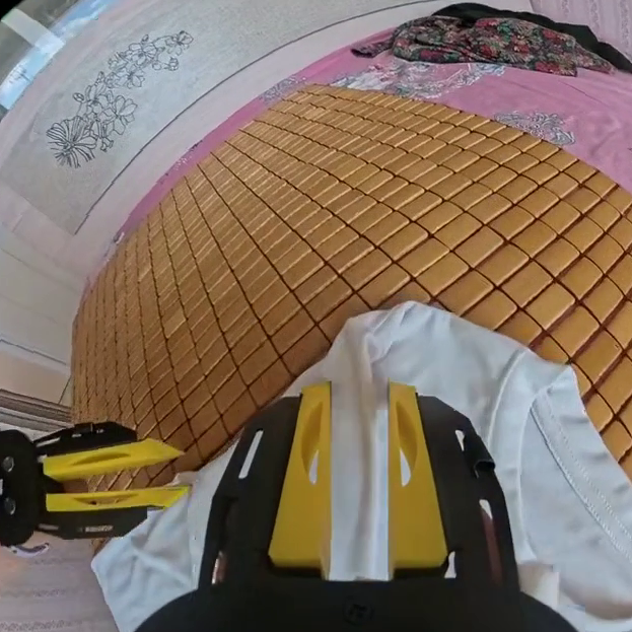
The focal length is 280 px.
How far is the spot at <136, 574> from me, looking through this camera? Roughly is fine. 19 centimetres
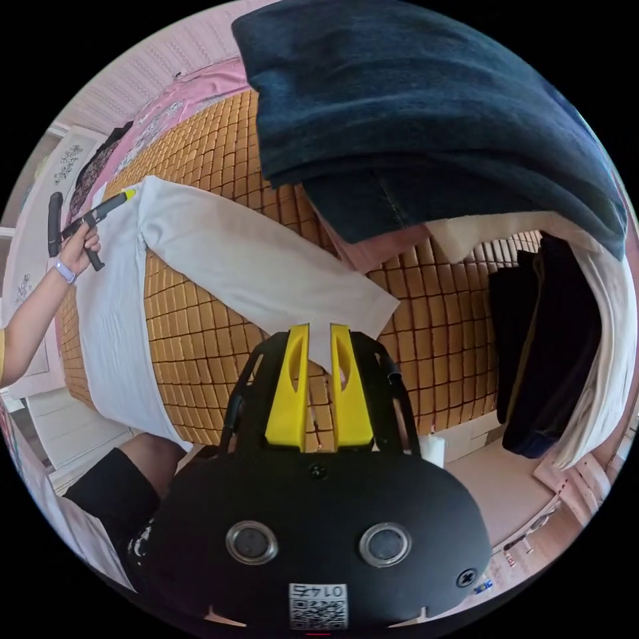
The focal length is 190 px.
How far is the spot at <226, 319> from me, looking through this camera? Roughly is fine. 26 centimetres
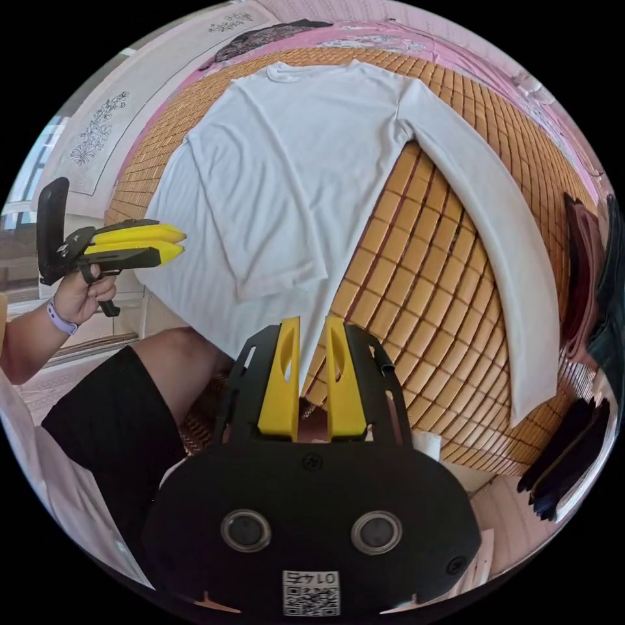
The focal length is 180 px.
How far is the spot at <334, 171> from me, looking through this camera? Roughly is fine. 17 centimetres
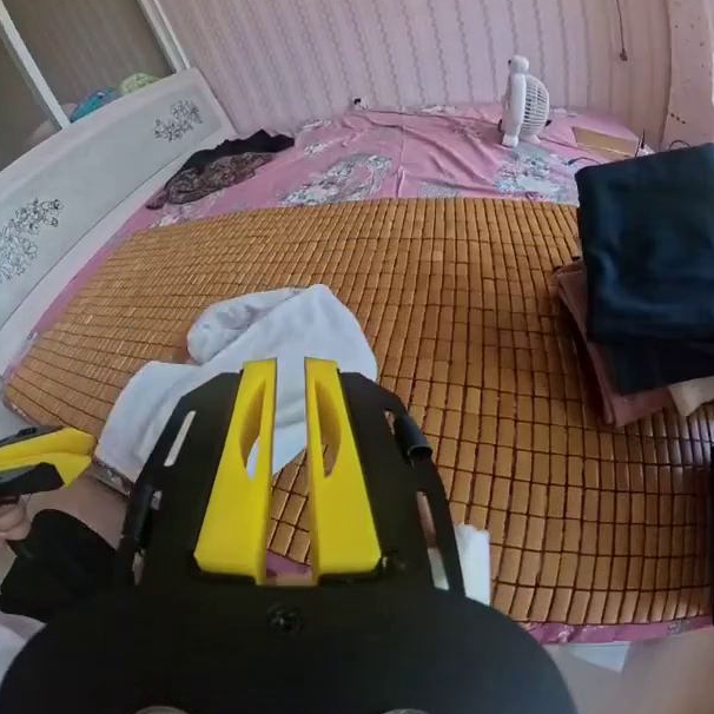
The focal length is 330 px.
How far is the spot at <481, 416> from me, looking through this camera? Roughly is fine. 42 centimetres
